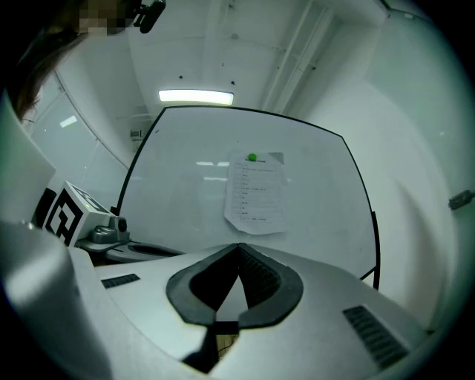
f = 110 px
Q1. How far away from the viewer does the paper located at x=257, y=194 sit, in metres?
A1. 0.361 m

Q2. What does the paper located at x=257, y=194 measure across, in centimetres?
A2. 20.7 cm

